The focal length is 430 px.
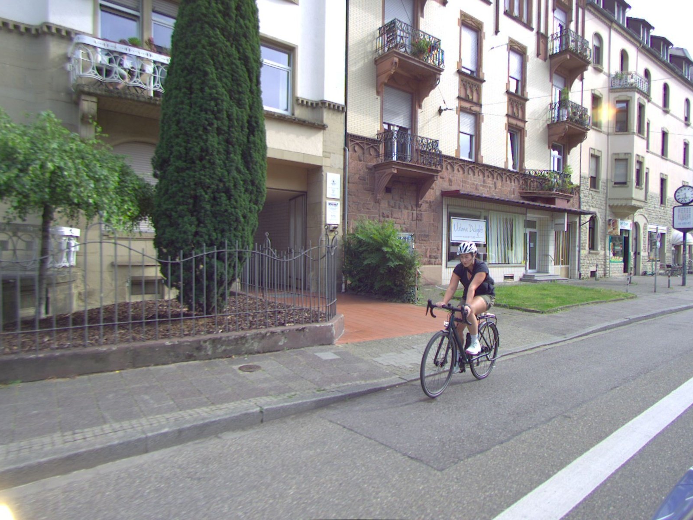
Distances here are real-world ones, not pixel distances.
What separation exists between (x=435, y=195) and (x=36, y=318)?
1335cm

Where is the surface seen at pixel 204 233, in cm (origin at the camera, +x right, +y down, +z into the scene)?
(-197, -36, 602)

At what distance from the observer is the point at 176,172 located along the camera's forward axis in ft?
19.5

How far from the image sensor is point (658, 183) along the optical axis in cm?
3044

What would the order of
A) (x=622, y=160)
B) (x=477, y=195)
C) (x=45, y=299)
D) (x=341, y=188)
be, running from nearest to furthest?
(x=45, y=299), (x=341, y=188), (x=477, y=195), (x=622, y=160)

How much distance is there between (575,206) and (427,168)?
35.0ft

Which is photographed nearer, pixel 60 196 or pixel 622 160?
pixel 60 196

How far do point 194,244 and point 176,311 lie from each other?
5.43 feet

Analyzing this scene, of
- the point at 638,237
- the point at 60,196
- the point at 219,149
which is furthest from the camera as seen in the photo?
the point at 638,237

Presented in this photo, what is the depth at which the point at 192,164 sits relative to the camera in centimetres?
597

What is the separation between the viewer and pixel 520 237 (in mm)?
20391

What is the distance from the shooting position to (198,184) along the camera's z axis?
6.00m

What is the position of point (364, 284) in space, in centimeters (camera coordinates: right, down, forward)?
(55, 70, 1311)

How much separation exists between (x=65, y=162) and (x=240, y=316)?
305cm

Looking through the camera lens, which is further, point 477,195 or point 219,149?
point 477,195

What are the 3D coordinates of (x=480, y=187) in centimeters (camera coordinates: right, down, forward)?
(582, -302, 1837)

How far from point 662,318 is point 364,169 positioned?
944 centimetres

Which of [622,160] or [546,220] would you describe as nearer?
[546,220]

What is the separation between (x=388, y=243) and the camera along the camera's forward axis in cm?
1169

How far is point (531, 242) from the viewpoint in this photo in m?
22.7

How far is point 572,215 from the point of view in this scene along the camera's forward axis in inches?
906

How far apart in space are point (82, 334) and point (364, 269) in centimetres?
864

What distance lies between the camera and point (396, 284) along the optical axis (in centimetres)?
1199
